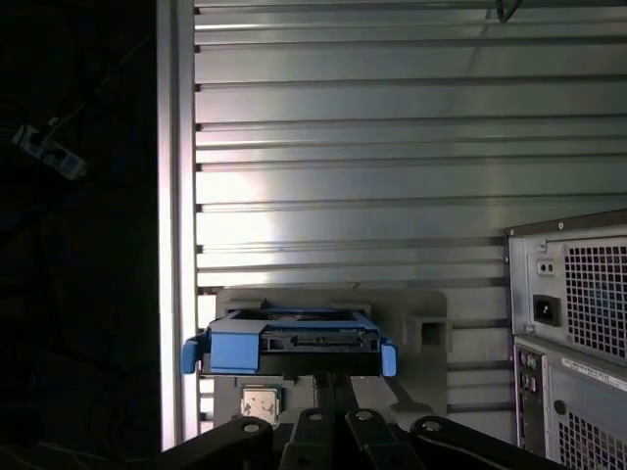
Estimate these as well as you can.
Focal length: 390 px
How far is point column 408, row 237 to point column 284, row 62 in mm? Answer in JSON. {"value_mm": 211}
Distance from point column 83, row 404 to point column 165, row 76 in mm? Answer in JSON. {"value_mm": 1178}
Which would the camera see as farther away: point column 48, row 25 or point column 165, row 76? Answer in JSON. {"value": "point column 48, row 25"}
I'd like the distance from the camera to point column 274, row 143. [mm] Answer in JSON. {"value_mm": 379}
